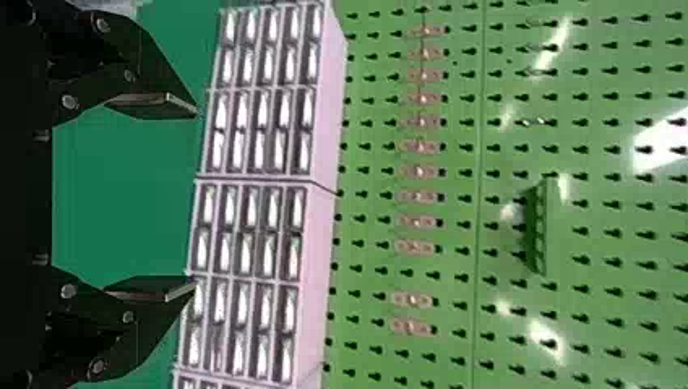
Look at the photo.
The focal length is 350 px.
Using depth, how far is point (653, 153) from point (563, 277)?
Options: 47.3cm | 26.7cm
26.7cm

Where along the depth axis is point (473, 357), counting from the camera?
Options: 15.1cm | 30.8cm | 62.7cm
62.7cm

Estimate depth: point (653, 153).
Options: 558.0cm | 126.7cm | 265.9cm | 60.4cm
60.4cm

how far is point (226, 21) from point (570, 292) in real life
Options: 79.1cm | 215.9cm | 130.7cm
79.1cm

